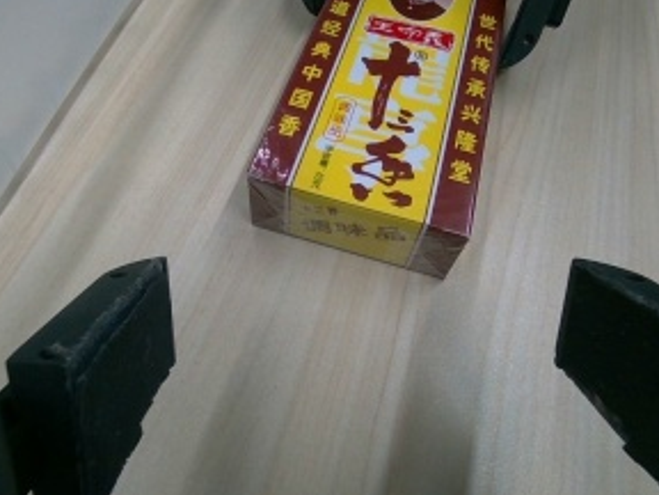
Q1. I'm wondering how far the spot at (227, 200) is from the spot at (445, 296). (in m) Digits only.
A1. 0.071

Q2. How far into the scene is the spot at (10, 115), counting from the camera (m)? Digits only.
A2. 0.158

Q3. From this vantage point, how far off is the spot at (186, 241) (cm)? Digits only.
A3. 14.3

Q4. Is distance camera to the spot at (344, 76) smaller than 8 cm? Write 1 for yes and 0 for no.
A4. 0

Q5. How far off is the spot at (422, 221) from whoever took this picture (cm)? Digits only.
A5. 12.6

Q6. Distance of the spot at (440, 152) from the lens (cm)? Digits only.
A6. 13.6

